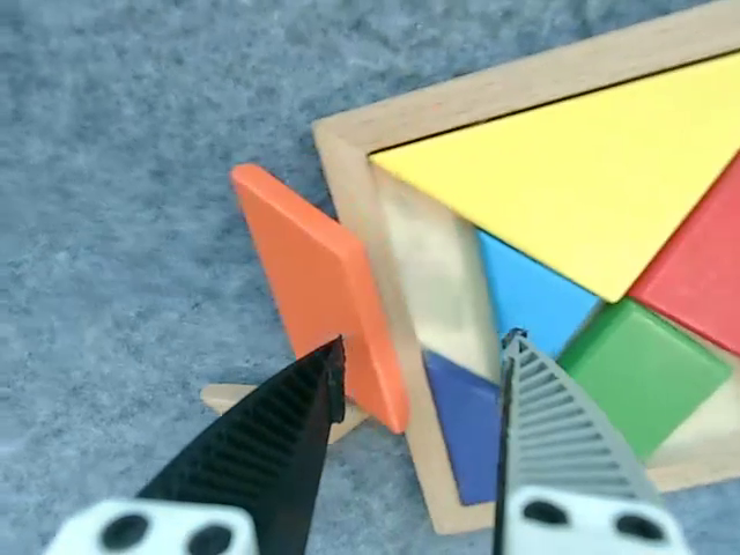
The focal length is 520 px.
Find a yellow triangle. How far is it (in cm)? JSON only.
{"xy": [586, 179], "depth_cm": 11.6}
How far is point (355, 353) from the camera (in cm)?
12.5
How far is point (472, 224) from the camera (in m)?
0.128
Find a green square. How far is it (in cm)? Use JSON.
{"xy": [643, 370], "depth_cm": 13.0}
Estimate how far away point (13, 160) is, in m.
0.127
